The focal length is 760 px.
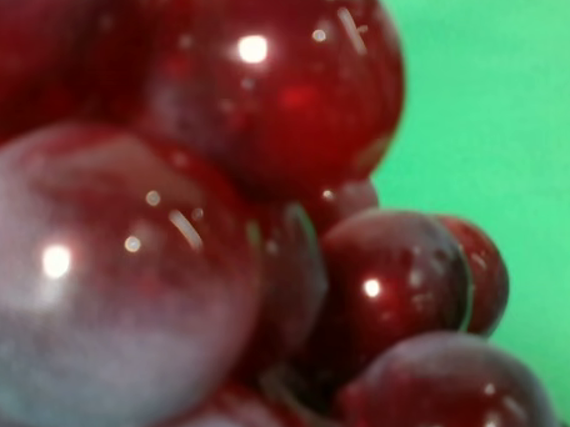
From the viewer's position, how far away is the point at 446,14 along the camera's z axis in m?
0.563

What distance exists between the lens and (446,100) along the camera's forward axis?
500 mm

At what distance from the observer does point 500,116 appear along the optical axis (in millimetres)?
482

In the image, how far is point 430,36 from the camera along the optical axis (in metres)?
0.548

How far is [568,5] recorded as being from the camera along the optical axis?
540 mm

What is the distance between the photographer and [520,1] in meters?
0.561
